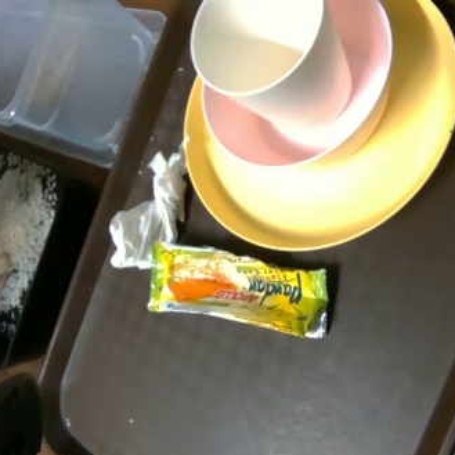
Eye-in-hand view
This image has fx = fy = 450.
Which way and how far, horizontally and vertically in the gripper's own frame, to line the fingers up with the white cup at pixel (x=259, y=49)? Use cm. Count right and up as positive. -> (0.1, 6.8)
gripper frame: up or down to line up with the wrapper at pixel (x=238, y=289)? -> down
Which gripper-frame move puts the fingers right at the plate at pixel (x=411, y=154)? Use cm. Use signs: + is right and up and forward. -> (9.1, 1.2, 19.1)
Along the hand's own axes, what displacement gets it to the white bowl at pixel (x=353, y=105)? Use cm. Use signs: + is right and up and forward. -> (5.5, 3.9, 19.2)
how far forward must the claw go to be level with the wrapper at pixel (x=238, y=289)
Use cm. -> 19.2
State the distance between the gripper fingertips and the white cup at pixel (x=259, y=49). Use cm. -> 19.4
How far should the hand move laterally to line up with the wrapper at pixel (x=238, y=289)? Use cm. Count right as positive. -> -1.2
